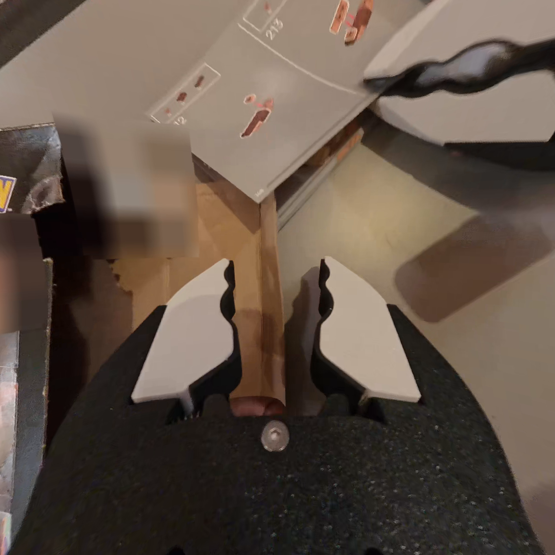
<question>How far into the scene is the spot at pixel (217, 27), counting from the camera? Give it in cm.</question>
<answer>About 17.2 centimetres</answer>
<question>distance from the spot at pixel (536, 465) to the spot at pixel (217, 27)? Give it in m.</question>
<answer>About 0.364 metres</answer>
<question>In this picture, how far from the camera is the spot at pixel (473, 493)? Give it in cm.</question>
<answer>About 4.5 centimetres</answer>
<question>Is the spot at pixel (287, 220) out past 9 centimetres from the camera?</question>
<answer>Yes</answer>
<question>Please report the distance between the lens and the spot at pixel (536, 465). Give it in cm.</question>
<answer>About 14.4 centimetres</answer>
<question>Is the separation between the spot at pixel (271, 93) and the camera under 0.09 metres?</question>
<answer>No</answer>
